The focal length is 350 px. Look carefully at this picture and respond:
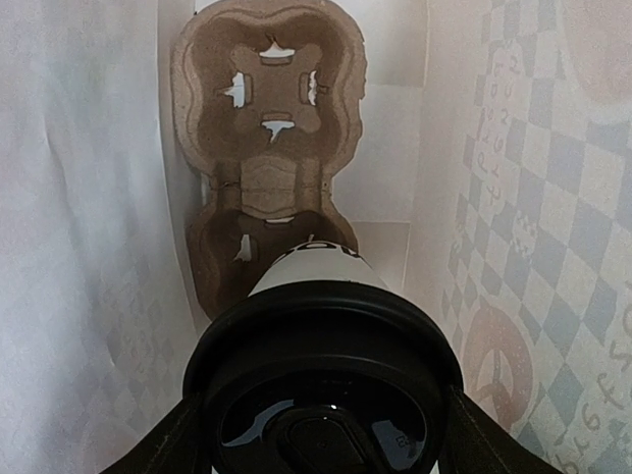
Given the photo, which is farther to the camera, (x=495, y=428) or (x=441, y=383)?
(x=441, y=383)

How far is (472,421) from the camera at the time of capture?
7.0cm

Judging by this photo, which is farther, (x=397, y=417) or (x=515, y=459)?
(x=397, y=417)

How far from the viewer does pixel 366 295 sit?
0.09 meters

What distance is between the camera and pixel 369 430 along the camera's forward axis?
7.7 centimetres

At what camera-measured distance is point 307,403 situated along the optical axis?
7.6 centimetres

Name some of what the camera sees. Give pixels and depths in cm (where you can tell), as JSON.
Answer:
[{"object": "black lid", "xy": [323, 400], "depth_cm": 7.6}, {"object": "takeout coffee", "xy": [323, 298], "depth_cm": 8.5}, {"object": "brown cardboard cup carrier", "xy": [267, 104]}]

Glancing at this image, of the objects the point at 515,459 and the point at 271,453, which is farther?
the point at 271,453

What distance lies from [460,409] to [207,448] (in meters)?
0.07

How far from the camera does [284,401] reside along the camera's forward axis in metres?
0.08

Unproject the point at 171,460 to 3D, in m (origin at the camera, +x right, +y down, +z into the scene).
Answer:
(-0.033, 0.052, 0.064)

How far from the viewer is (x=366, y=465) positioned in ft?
0.26

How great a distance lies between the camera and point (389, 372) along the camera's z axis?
74 mm

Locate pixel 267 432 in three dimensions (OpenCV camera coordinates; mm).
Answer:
(-12, 49, 77)

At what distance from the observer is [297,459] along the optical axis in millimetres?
78

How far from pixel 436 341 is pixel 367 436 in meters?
0.03

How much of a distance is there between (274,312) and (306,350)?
0.047 feet

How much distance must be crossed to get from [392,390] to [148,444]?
0.193ft
